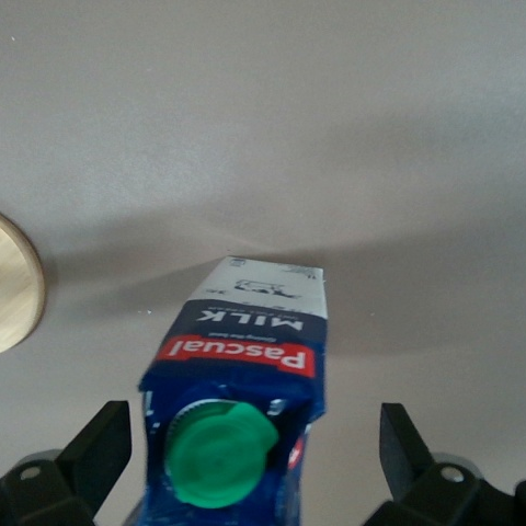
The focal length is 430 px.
Where does the green cap at pixel (219, 455) sit laterally compared with the fingertips in centimetres? Leave out the unit. Use signs: + is left. +0.9
